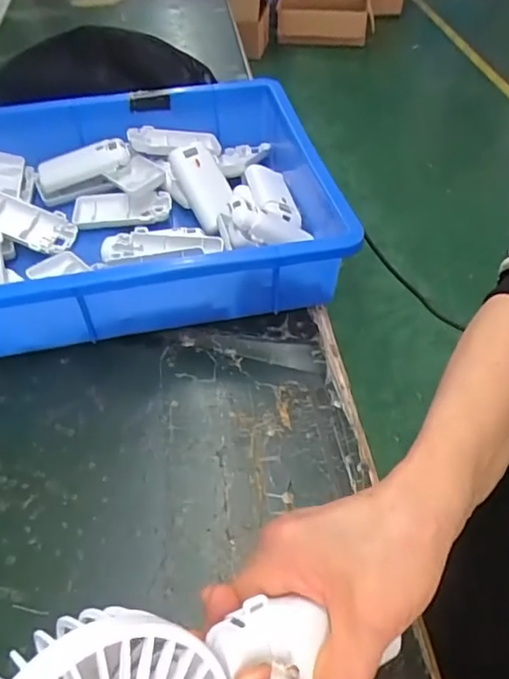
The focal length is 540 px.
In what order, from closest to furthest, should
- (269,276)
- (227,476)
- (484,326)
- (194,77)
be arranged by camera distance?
(484,326) < (227,476) < (269,276) < (194,77)

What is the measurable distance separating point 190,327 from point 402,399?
1014mm

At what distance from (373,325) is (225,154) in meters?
0.981

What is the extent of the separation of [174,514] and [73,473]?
7.7 cm

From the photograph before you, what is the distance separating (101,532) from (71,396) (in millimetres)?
114

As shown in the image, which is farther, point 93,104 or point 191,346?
point 93,104

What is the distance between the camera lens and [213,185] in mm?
537

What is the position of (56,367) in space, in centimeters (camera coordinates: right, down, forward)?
(-15.6, 2.2, 42.7)

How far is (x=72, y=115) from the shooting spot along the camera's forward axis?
0.569m

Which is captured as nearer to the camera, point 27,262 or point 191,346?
point 191,346

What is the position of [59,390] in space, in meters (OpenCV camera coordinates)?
(-0.148, 0.039, 0.414)

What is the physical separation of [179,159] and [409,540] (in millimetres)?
434

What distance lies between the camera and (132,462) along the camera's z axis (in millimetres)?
373

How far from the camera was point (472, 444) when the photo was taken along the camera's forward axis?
0.828 feet

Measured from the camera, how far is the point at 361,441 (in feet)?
1.253

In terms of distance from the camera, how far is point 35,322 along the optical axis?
40.5cm

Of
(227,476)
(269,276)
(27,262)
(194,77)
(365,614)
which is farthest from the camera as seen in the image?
(194,77)

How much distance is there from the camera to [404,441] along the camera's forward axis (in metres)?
1.294

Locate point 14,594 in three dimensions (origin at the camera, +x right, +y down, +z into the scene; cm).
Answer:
(-13.9, 14.7, 31.5)

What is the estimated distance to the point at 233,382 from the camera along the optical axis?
41.6 cm

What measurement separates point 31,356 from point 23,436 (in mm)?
72

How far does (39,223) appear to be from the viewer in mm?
523
